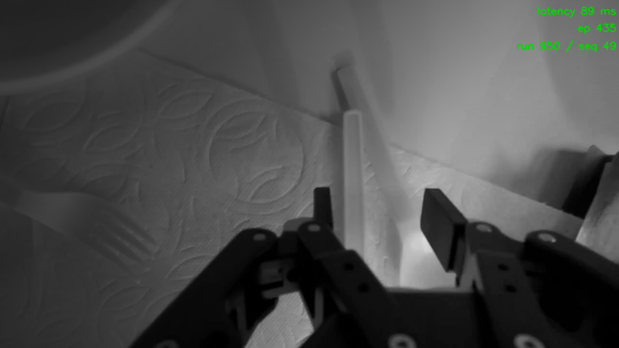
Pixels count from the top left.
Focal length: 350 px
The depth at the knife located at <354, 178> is 18 cm.
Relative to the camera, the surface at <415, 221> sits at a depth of 19 cm.
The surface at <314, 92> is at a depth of 18 cm.
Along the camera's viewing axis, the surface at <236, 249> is 11 cm out.
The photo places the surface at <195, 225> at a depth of 18 cm.
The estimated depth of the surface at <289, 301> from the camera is 20 cm.
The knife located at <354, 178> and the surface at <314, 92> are 5 cm apart.
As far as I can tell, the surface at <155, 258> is 18 cm from the camera.
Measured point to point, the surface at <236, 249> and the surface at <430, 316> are 6 cm apart.
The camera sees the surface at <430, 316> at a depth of 9 cm.
